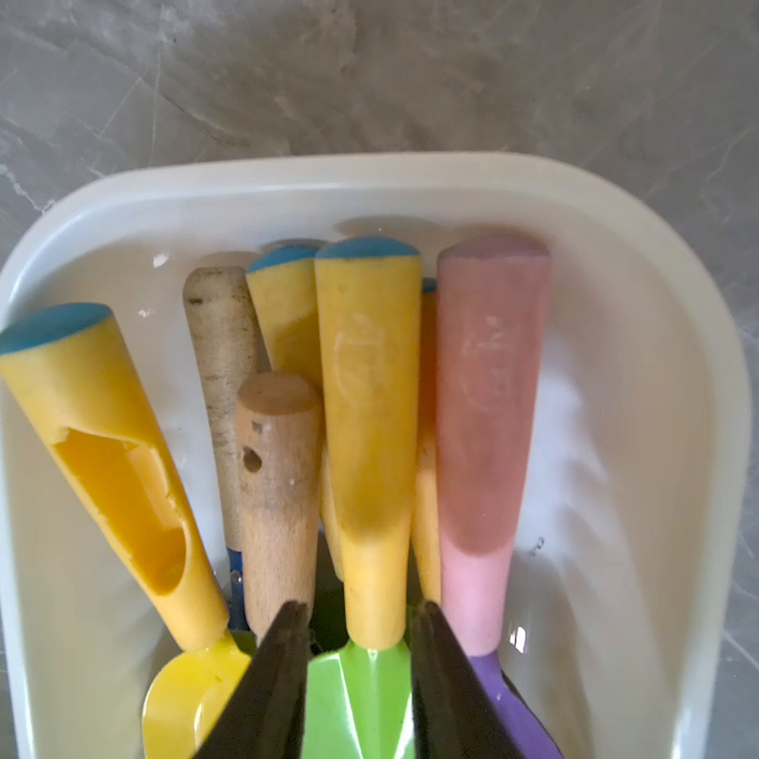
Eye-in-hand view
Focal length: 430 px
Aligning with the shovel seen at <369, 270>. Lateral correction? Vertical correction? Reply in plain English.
Jog 0.003 m right and 0.067 m up.
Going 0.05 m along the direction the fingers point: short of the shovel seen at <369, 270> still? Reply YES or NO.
NO
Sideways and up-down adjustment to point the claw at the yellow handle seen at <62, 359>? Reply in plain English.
Translate 0.065 m left and 0.050 m up.
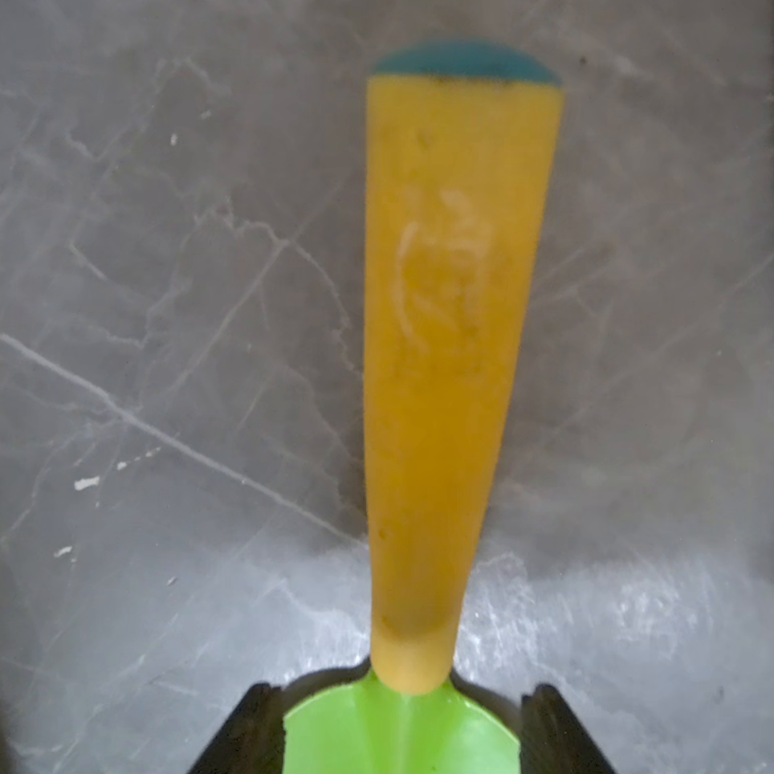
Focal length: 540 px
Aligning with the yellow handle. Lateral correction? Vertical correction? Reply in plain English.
Jog 0.007 m right and 0.065 m up.
